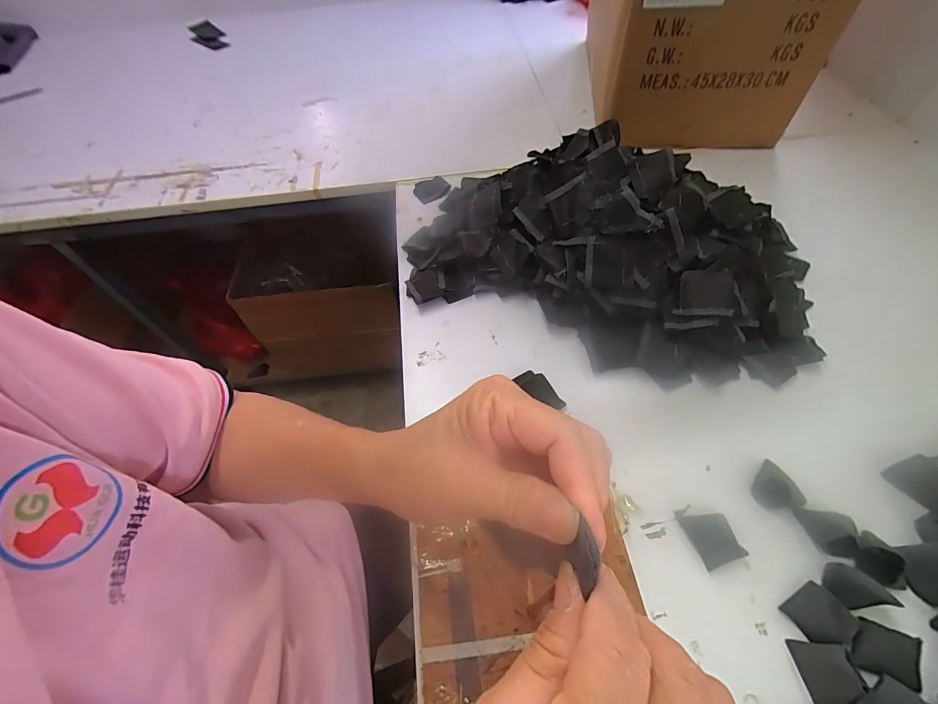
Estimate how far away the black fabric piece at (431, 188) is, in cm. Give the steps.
Edges: (415, 196), (449, 183)
Physical size ≈ 5.8 cm
Apparent size = √((449 - 415)² + (196 - 183)²) = 36 px
Focal length ≈ 400 px
Distance from the camera = focal length × physical size / apparent size = 400 × 5.8 / 36 = 64.4 cm
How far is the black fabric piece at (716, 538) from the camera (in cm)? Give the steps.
Edges: (678, 512), (714, 569)
Physical size ≈ 5.8 cm
Apparent size = √((714 - 678)² + (569 - 512)²) = 67 px
Distance from the camera = focal length × physical size / apparent size = 400 × 5.8 / 67 = 34.6 cm
